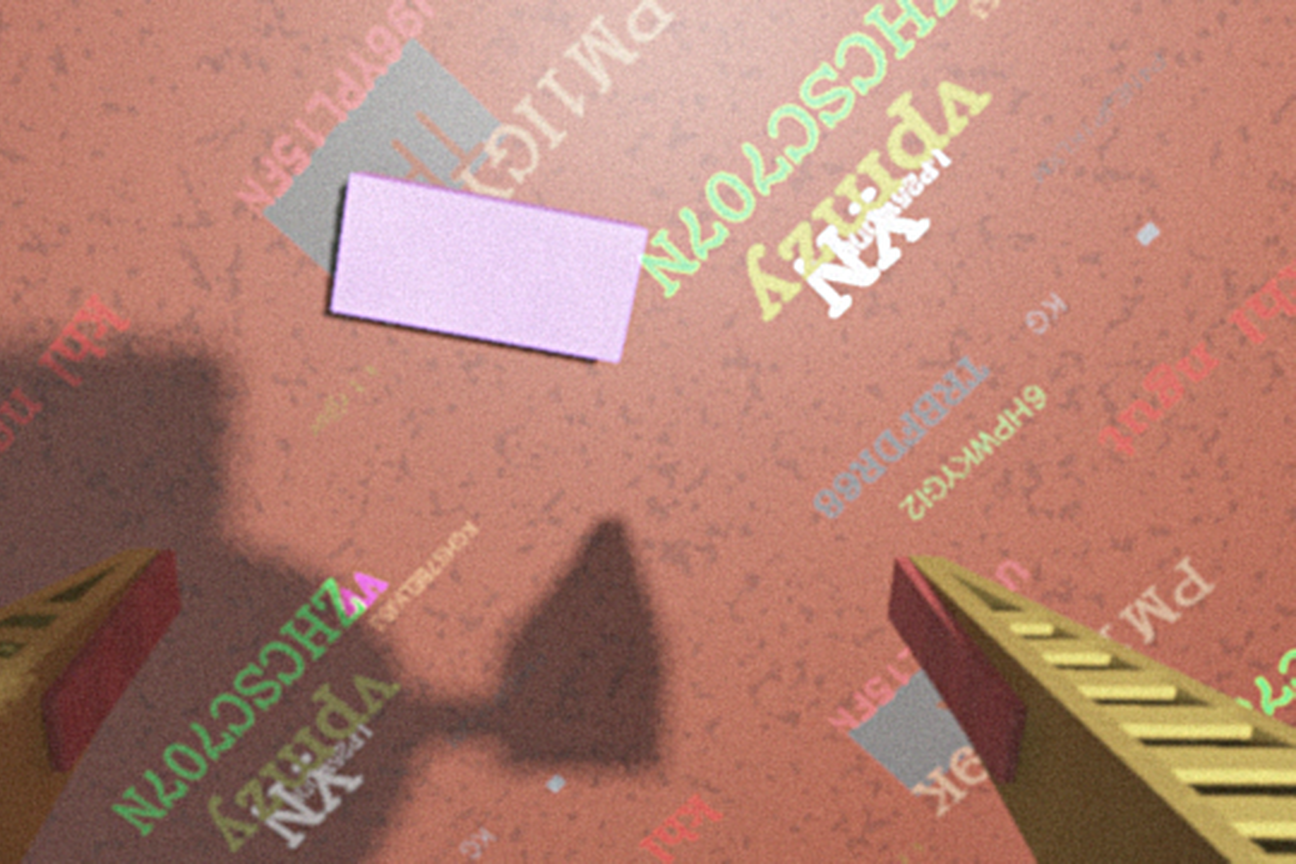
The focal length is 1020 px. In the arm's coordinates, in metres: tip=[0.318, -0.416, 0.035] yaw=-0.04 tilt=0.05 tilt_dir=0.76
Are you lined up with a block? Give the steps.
Block: at (486, 265)
Going straight down, the gripper lands at: (516, 362)
Offset right in the picture ≈ -0.008 m
Offset up in the picture ≈ 0.027 m
Picture right, in the arm's axes = (cos(yaw), sin(yaw)) = (cos(-0.04), sin(-0.04)) = (0.999, -0.040)
Picture up, in the arm's axes = (-sin(yaw), cos(yaw)) = (0.040, 0.999)
Move = offset right * picture right + offset up * picture up = -0.008 * (0.999, -0.040) + 0.027 * (0.040, 0.999) = (-0.007, 0.027) m
New position = tip + move = (0.318, -0.416) + (-0.007, 0.027) = (0.311, -0.389) m
Distance to move = sqrt((-0.007)^2 + 0.027^2) = 0.028 m
Lined up (within 0.02 m)? 0.028 >= 0.02, so no
